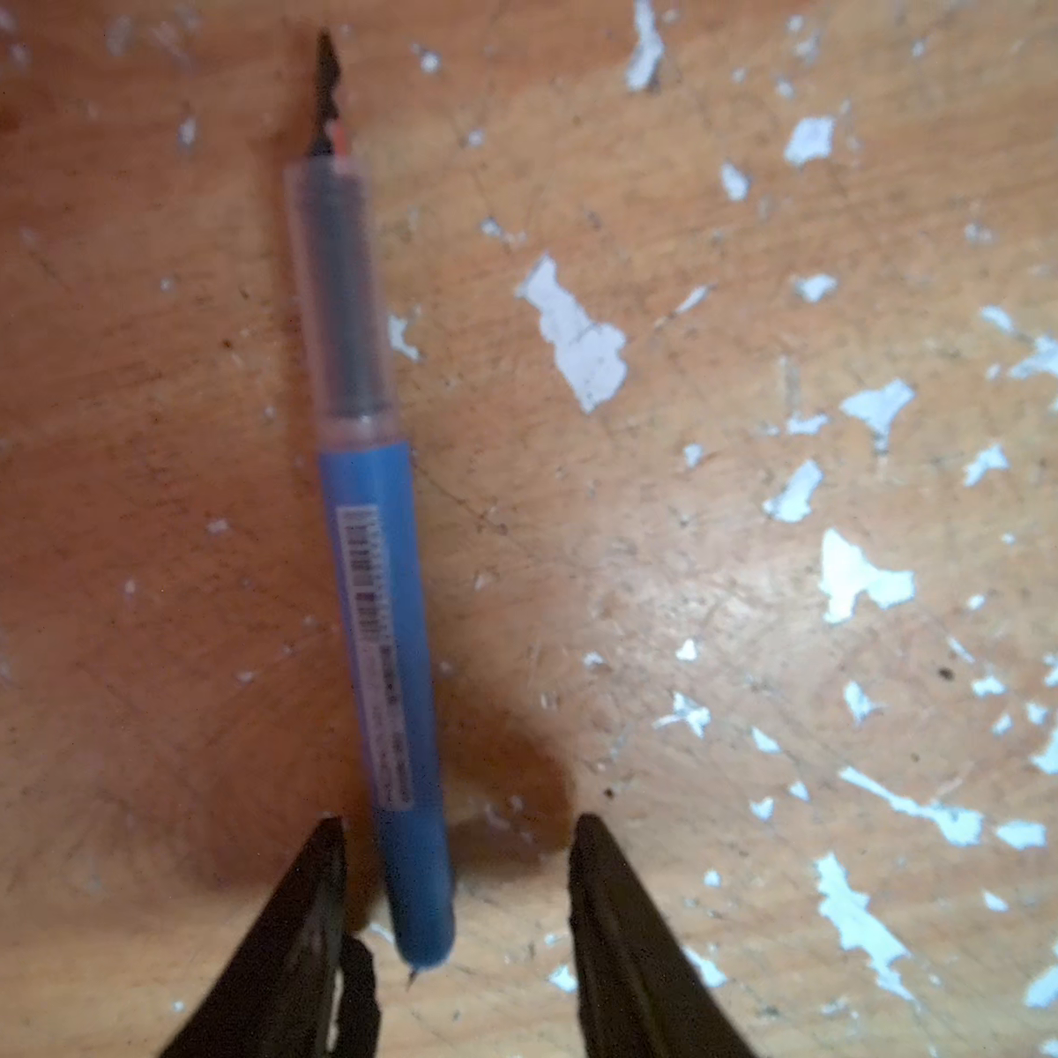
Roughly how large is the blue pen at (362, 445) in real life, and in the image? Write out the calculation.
Actual size: about 12.1 cm
Endpoints: (317, 81), (427, 967)
Apparent size = sqrt((427 - 317)^2 + (967 - 81)^2) = 893 px
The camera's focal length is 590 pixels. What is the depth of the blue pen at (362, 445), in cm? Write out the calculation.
Depth = focal length * actual size / apparent size = 590 * 12.1 / 893 = 8.0 cm
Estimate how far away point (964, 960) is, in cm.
11.1
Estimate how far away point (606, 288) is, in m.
0.081
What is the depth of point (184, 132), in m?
0.074
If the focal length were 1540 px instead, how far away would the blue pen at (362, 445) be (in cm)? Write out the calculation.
Depth = focal length * actual size / apparent size = 1540 * 12.1 / 893 = 20.9 cm
